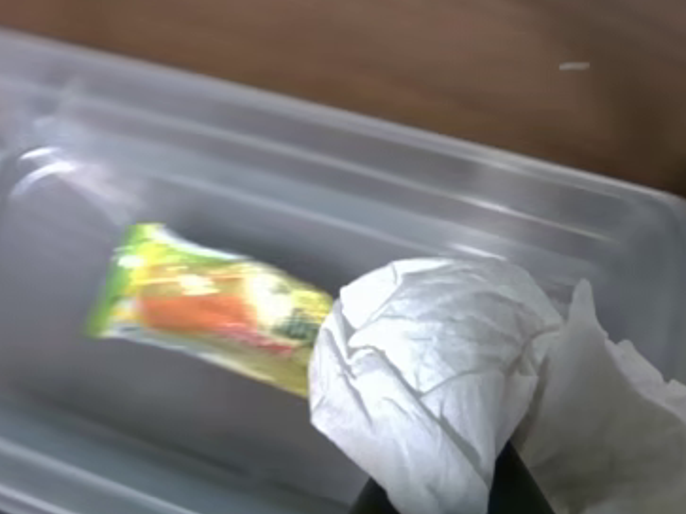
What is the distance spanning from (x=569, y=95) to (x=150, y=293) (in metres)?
0.213

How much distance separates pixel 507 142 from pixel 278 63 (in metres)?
0.128

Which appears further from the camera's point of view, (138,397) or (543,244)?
(138,397)

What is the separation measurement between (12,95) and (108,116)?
1.71 inches

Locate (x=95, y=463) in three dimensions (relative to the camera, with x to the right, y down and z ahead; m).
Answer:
(-0.102, 0.087, 0.281)

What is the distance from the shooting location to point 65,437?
28.8 cm

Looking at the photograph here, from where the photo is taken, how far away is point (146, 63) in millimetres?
345

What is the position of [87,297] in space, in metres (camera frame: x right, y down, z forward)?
(-0.115, 0.018, 0.303)

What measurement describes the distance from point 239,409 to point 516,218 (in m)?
0.147

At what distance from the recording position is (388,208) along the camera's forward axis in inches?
11.23

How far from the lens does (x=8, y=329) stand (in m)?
0.309

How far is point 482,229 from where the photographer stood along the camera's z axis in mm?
271

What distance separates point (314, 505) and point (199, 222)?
13.9 centimetres

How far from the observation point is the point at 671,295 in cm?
24.5

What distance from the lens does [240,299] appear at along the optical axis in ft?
0.879

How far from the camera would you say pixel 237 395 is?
0.276m

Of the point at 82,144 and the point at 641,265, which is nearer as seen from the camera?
the point at 641,265

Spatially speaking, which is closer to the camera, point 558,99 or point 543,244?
point 543,244

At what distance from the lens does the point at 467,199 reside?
0.920ft

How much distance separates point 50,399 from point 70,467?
3.2cm

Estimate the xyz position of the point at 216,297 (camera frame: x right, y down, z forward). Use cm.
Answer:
(-5.1, 1.7, 26.9)

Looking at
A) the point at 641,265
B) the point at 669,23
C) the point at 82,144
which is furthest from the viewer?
the point at 82,144

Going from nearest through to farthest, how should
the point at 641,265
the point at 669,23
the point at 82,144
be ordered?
1. the point at 641,265
2. the point at 669,23
3. the point at 82,144
